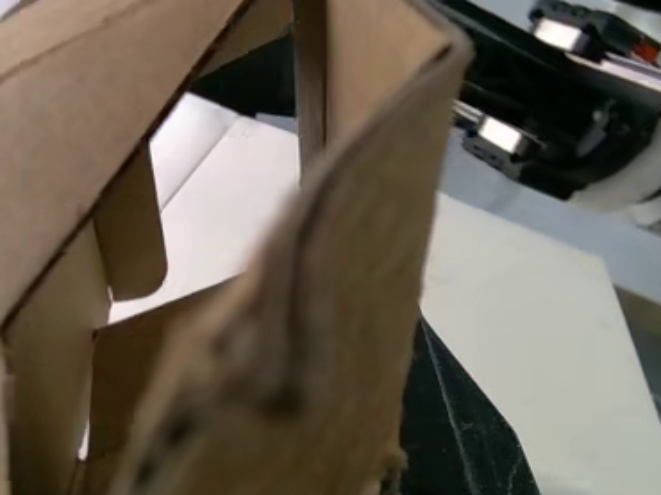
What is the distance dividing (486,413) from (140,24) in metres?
0.05

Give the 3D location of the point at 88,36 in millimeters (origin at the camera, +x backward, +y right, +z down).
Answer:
(-52, -19, -16)

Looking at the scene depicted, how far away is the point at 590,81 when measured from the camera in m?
0.22

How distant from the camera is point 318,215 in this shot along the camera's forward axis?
0.175 ft

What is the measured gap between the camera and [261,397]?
0.166 ft

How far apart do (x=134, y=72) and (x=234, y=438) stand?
0.092 feet

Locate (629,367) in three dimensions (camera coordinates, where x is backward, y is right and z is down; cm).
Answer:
(-57.8, 23.1, 9.3)

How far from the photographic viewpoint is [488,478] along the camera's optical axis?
0.07 meters

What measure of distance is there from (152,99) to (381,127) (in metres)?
0.02

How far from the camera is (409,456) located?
0.224 ft

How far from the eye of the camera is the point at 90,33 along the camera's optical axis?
5.2 centimetres

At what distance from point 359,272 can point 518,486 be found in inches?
1.11

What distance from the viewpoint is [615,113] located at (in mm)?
229

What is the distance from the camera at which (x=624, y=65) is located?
8.59 inches

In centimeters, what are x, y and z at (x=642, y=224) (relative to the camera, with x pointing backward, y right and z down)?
(-28.1, 11.8, -0.9)

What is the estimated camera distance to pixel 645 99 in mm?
212
